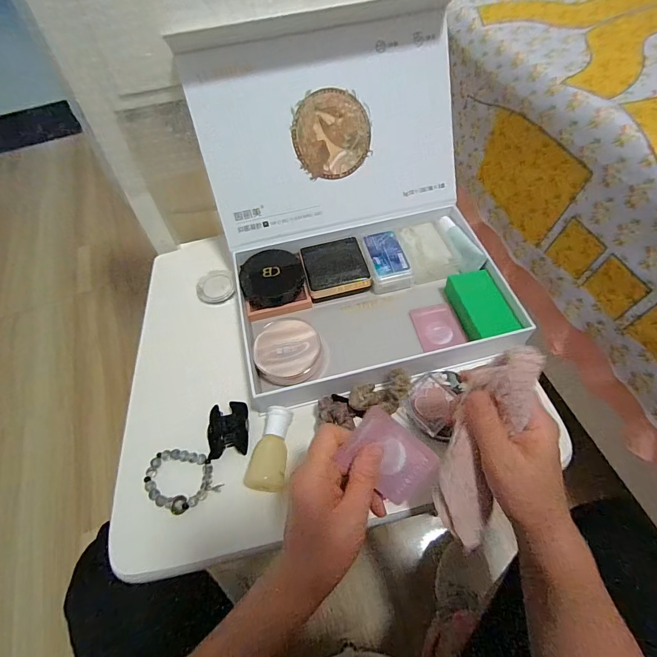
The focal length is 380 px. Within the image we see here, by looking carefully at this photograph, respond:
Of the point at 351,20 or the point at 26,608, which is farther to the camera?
the point at 26,608

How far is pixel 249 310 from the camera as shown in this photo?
43.5 centimetres

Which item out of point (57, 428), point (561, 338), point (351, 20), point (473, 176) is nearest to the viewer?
point (351, 20)

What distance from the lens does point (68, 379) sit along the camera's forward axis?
866 mm

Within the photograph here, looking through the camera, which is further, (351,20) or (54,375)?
(54,375)

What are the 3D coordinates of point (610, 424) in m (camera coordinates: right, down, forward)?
(0.426, 0.146, 0.569)

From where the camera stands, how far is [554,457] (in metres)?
0.254

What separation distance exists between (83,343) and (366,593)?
0.831 meters

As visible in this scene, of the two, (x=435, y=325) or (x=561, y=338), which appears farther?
(x=561, y=338)

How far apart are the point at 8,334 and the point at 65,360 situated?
0.179 meters

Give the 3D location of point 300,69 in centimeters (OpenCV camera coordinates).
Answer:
(-2.9, -27.3, 39.7)

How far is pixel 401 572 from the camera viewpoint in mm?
662

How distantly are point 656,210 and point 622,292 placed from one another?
4.20 inches

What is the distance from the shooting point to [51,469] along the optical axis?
2.526 feet

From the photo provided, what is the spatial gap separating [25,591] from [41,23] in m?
0.850

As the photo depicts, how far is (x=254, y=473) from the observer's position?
33.4 cm

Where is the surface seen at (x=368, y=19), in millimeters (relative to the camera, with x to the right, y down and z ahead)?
(41, -318, 387)

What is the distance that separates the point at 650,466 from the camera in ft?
1.736

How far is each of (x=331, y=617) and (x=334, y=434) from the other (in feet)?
1.803

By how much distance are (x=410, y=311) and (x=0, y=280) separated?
3.691 feet

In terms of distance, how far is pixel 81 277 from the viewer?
1.006 meters

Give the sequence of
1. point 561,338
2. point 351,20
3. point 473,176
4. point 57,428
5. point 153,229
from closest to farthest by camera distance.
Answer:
point 351,20 → point 153,229 → point 561,338 → point 473,176 → point 57,428

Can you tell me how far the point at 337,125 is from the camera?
16.71 inches
